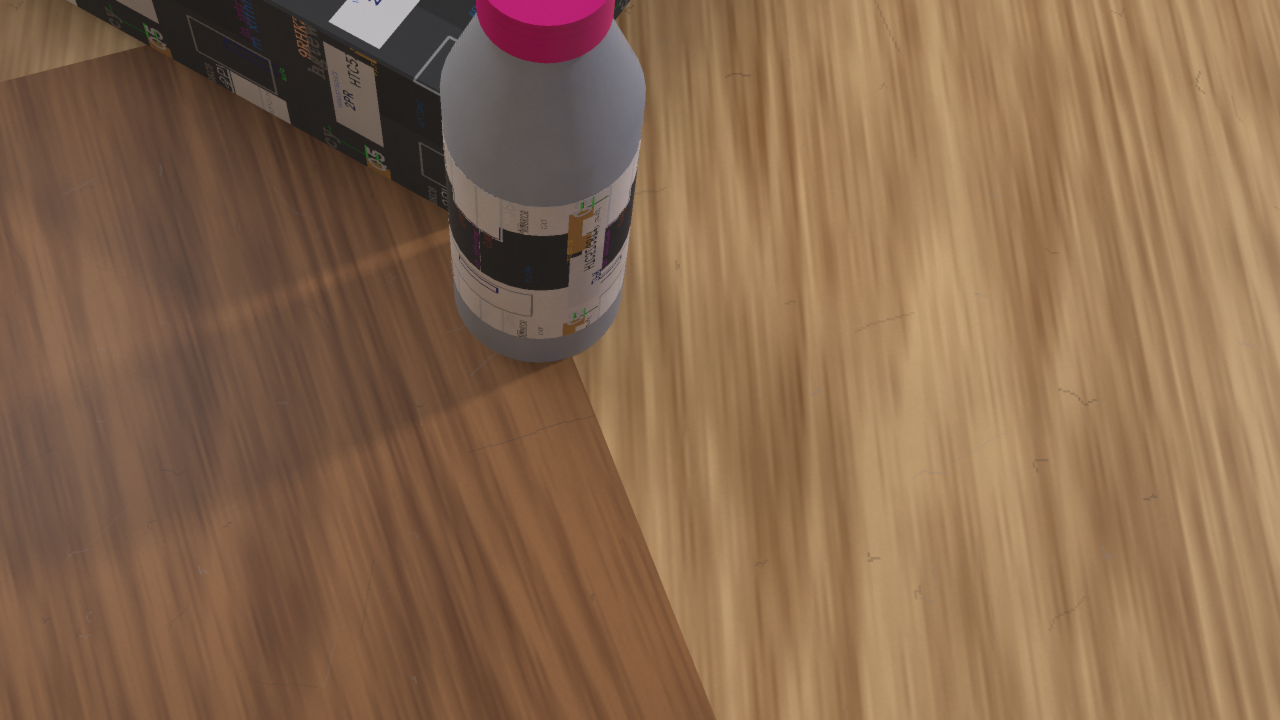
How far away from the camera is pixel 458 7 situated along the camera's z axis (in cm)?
44.4

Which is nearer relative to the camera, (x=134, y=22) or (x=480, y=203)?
(x=480, y=203)

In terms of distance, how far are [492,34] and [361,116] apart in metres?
0.121

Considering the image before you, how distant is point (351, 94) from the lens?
18.03 inches

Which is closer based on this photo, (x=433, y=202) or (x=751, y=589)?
(x=751, y=589)

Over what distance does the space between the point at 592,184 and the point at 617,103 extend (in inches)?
0.86

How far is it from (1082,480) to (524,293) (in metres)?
0.165

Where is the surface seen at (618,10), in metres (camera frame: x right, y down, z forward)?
(-0.007, -0.109, 0.517)

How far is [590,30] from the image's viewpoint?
0.350 metres

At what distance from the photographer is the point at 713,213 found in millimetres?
492

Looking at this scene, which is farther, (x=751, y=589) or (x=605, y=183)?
(x=751, y=589)

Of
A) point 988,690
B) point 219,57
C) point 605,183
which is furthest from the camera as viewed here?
point 219,57

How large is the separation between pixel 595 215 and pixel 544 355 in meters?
0.071

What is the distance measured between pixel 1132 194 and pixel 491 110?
22.7 cm

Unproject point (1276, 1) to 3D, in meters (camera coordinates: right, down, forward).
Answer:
(0.208, -0.117, 0.542)

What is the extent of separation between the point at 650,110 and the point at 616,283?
7.9 cm

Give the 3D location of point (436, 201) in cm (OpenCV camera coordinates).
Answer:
(-5.9, -4.6, 48.3)

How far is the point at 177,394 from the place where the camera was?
0.455 m

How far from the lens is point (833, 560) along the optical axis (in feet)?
1.466

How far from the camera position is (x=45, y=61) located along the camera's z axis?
499 mm

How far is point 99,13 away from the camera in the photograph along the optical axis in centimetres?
50.3

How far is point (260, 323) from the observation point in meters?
0.466

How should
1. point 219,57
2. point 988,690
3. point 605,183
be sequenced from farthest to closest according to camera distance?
point 219,57 → point 988,690 → point 605,183
